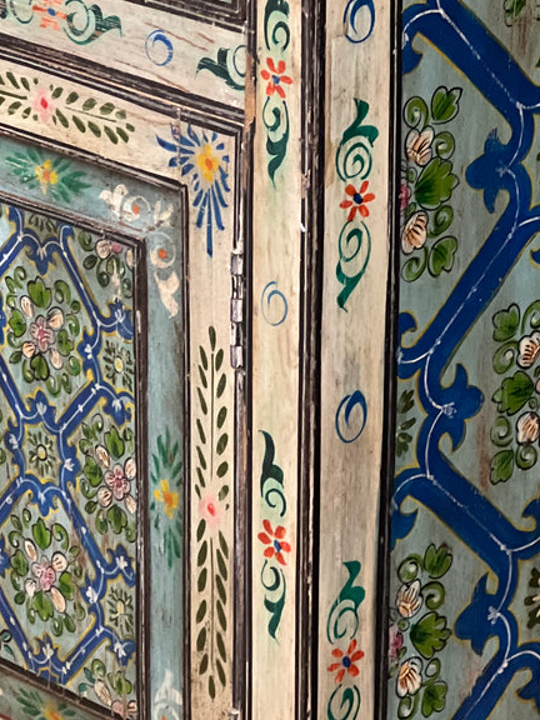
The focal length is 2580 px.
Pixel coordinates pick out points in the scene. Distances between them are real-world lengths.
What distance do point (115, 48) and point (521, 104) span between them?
28cm

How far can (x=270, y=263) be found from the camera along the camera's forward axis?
66.0 inches

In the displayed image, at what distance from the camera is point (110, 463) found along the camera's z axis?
1.85 m

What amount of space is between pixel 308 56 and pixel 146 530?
398 mm

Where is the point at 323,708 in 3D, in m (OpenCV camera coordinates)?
(0.04, 0.23, 1.74)

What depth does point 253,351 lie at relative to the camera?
1.71 m

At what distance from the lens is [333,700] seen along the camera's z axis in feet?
5.73

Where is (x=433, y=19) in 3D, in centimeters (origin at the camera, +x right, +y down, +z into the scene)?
(10, -22, 166)

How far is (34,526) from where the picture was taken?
193 centimetres

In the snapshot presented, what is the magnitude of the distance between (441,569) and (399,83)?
0.35 metres

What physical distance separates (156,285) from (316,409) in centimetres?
16

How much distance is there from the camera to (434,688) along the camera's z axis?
1812 millimetres

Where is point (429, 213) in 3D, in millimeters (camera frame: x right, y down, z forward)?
(105, -97, 1709)

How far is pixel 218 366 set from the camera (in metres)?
1.74

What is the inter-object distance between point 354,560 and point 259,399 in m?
0.13

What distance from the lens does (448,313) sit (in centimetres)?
174

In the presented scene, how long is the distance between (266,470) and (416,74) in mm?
280

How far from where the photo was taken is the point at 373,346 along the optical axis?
1.70 metres
